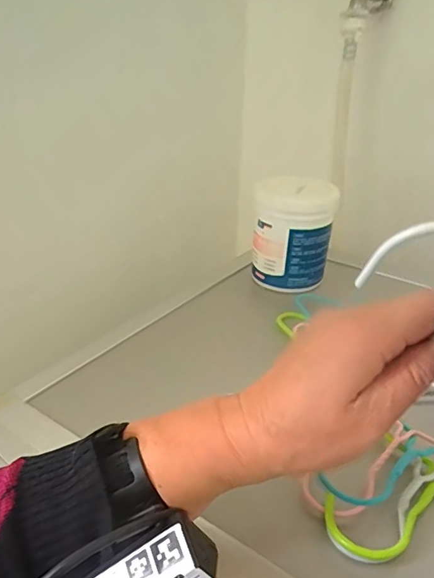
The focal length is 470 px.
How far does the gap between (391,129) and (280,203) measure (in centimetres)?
43.3

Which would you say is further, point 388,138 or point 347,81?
point 388,138

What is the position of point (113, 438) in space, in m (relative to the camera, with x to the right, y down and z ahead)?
(-0.057, 0.083, 0.250)

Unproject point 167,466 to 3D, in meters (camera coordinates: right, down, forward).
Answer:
(-0.026, 0.093, 0.236)

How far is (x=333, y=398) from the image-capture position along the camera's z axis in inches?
8.67

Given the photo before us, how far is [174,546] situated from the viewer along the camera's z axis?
0.209m

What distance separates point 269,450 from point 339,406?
42 mm

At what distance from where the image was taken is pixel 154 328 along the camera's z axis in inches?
20.64

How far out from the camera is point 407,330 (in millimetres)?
224

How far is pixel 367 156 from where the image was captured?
2.782 ft

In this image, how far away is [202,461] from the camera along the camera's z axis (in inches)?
9.22

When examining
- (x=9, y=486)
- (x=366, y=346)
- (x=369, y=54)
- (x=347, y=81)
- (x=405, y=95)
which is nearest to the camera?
(x=366, y=346)

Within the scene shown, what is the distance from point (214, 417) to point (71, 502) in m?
0.088

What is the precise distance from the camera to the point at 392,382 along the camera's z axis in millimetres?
228

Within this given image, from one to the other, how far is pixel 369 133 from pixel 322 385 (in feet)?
2.364

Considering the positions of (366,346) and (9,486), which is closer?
(366,346)

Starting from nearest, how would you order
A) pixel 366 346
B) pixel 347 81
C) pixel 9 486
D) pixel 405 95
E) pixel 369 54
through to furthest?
pixel 366 346 < pixel 9 486 < pixel 347 81 < pixel 369 54 < pixel 405 95

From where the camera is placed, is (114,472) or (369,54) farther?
(369,54)

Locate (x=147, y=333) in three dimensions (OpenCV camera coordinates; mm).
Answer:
(-76, 51, 518)

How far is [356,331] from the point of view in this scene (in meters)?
0.223

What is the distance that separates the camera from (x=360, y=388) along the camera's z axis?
222mm

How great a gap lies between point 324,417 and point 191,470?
0.074 metres

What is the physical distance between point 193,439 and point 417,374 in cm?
11.7
